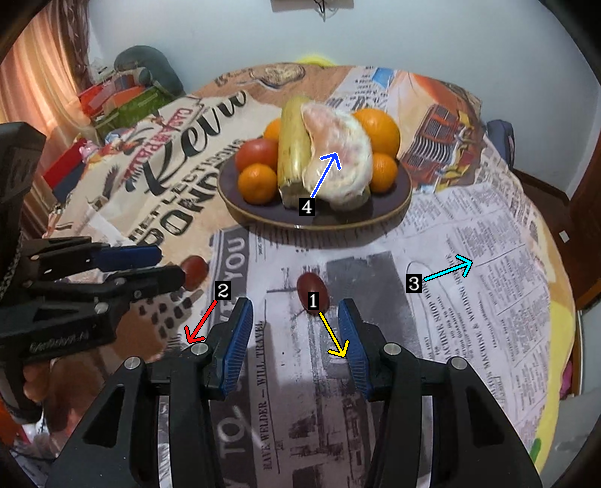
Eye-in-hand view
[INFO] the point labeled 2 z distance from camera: 13.9 centimetres
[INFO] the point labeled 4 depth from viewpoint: 15.1 centimetres
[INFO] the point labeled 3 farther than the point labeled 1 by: 2.1 centimetres
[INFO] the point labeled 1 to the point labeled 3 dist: 13.0 centimetres
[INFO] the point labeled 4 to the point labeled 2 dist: 16.4 centimetres
